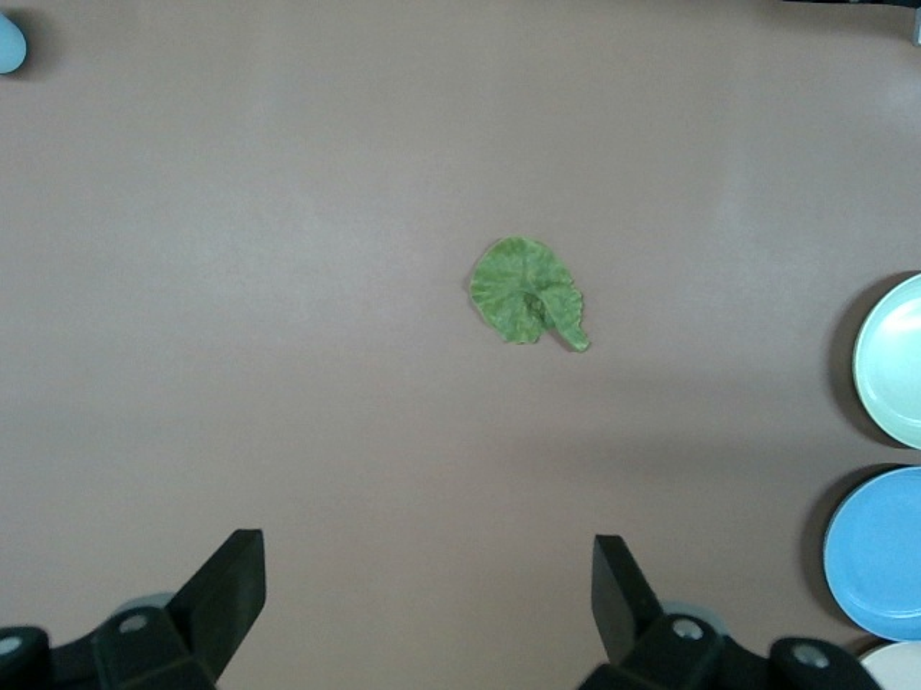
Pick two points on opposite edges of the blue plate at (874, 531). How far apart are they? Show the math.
Actual size: about 17.1 cm
Opposite edges: (872, 479), (872, 633)
Apparent size = 633 - 479 = 154 px
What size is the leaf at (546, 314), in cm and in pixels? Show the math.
Actual size: about 15.0 cm
Opposite edges: (485, 253), (582, 350)
Apparent size = sqrt((582 - 485)^2 + (350 - 253)^2) = 137 px
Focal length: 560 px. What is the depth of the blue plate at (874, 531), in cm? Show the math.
Depth = focal length * actual size / apparent size = 560 * 17.1 / 154 = 62.2 cm
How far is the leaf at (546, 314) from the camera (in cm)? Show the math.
Depth = focal length * actual size / apparent size = 560 * 15.0 / 137 = 61.3 cm
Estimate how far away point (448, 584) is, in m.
0.636
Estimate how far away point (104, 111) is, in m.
0.610
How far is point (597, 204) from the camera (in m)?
0.608
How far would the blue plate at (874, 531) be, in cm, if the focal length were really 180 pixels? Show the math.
Depth = focal length * actual size / apparent size = 180 * 17.1 / 154 = 20.0 cm
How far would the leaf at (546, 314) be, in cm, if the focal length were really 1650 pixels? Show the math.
Depth = focal length * actual size / apparent size = 1650 * 15.0 / 137 = 180.7 cm
